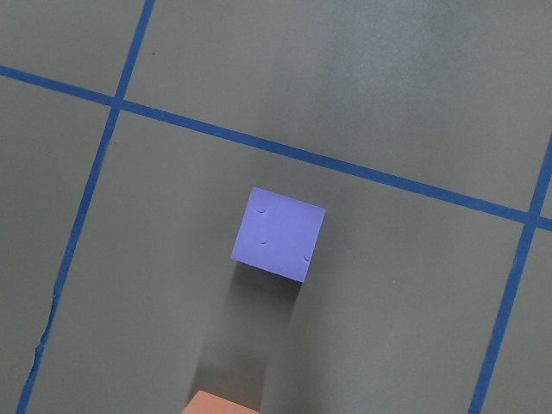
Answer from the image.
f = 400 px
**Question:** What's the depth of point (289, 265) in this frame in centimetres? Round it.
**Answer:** 31

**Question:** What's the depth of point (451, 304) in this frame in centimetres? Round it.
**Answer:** 35

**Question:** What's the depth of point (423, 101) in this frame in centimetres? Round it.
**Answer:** 37

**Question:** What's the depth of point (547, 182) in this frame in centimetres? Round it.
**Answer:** 35

